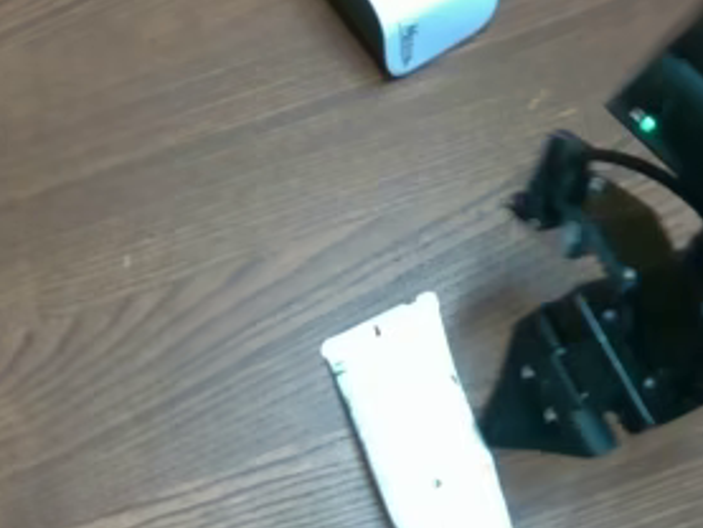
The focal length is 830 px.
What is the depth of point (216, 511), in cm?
47.3
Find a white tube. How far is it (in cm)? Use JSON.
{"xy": [392, 364], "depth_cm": 48.1}
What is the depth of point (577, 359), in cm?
35.1
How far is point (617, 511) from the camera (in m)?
0.47
